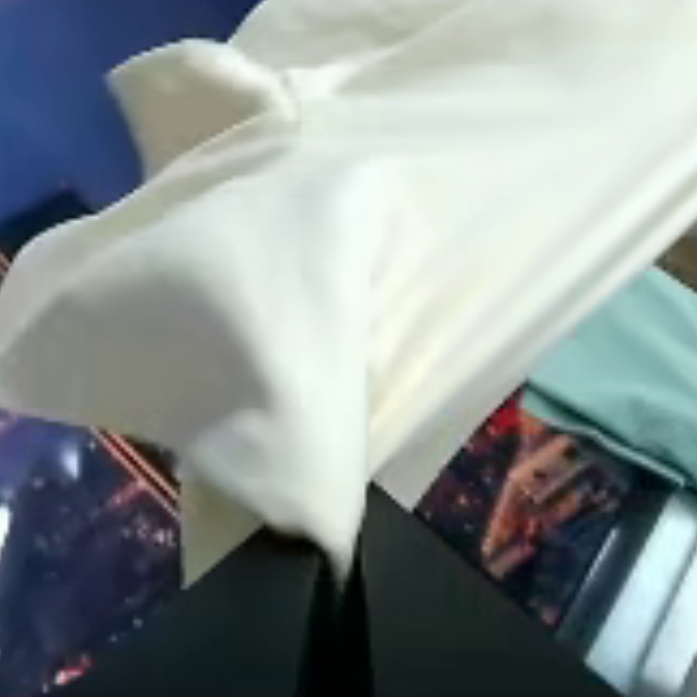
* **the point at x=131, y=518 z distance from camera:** 0.632m
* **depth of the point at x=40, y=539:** 0.599m
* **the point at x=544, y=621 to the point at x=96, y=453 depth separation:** 0.101m
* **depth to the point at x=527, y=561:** 0.759m
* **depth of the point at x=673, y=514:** 0.854m
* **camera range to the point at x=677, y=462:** 0.859m
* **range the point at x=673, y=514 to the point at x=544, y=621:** 0.180m
